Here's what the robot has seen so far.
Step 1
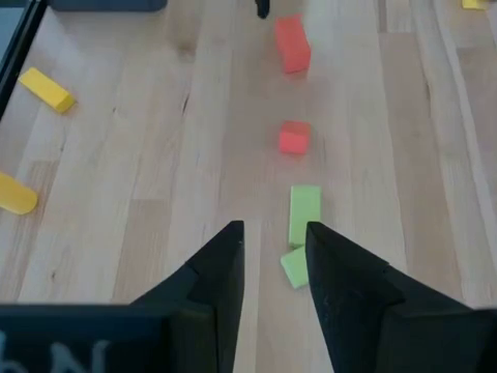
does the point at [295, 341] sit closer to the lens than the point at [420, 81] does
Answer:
Yes
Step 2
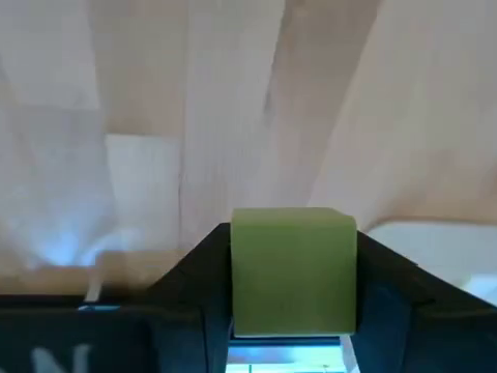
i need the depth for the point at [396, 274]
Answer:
70mm
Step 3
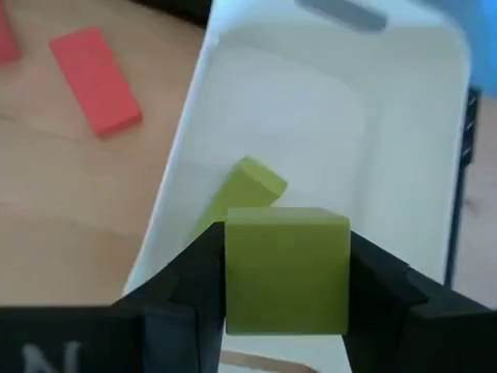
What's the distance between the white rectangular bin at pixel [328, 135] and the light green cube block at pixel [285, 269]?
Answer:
168mm
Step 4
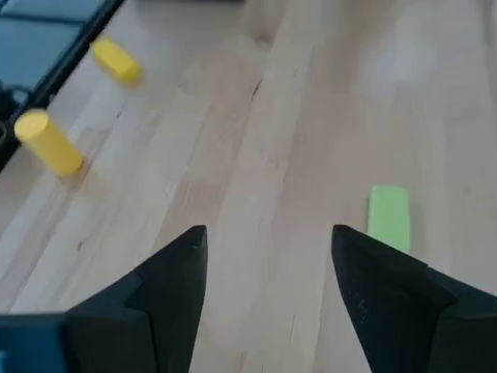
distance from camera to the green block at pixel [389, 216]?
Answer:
275mm
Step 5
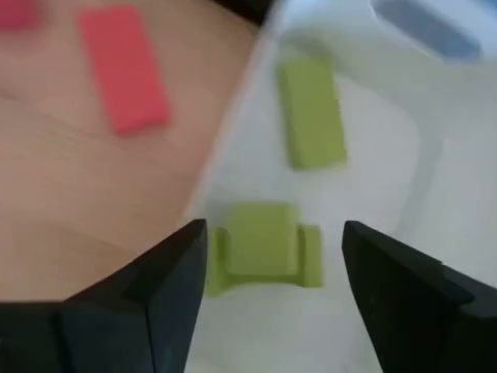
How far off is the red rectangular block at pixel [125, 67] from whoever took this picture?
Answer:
169mm
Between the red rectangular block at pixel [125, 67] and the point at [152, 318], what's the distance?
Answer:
144mm
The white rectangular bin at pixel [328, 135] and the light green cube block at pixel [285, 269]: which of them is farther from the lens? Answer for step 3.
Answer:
The white rectangular bin
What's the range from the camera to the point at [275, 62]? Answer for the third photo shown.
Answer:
230mm
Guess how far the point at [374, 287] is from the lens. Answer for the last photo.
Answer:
85mm
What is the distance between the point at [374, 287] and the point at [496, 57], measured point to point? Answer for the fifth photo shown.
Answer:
156mm
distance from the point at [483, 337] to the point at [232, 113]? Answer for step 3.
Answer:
196mm
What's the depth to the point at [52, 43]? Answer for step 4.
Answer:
443mm
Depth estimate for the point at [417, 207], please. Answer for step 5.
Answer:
204mm
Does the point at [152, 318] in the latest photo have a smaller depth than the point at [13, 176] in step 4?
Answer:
Yes
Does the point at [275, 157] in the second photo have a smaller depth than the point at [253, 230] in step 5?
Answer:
No
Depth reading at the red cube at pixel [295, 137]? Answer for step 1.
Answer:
360mm
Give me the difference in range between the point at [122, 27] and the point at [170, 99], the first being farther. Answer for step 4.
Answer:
83mm
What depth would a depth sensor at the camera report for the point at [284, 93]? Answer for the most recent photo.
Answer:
191mm
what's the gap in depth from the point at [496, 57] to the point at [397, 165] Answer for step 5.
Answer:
40mm
